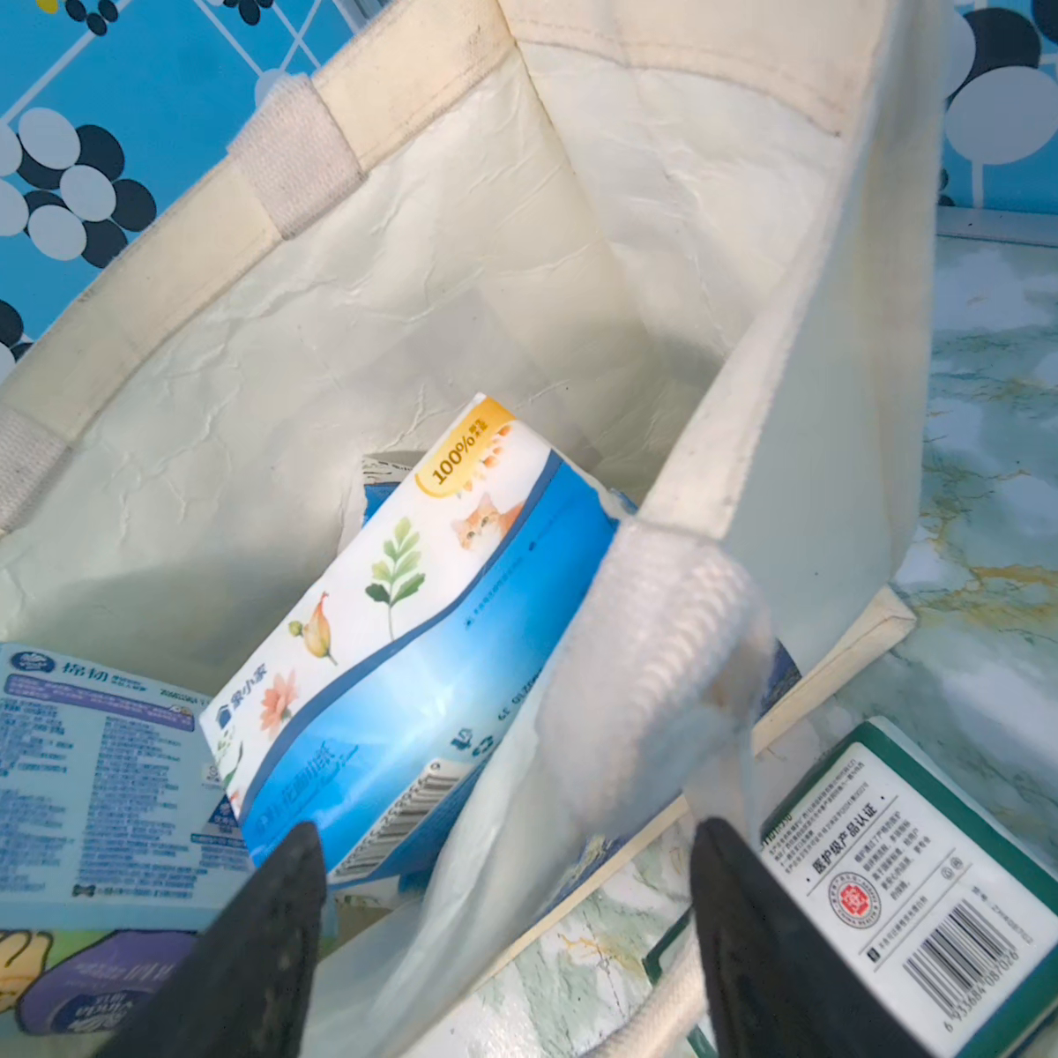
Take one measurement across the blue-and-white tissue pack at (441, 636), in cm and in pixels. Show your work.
Actual size ≈ 13.3 cm
Edge pixels: (256, 862), (579, 471)
Apparent size = √((579 − 256)² + (862 − 471)²) = 507 px
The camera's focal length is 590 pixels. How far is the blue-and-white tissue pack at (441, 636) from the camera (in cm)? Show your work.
Distance = focal length × actual size / apparent size = 590 × 13.3 / 507 = 15.5 cm
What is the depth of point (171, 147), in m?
0.486
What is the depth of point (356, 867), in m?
0.162
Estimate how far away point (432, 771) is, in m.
0.158
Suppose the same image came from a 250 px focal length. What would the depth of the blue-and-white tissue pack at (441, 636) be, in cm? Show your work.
Distance = focal length × actual size / apparent size = 250 × 13.3 / 507 = 6.6 cm
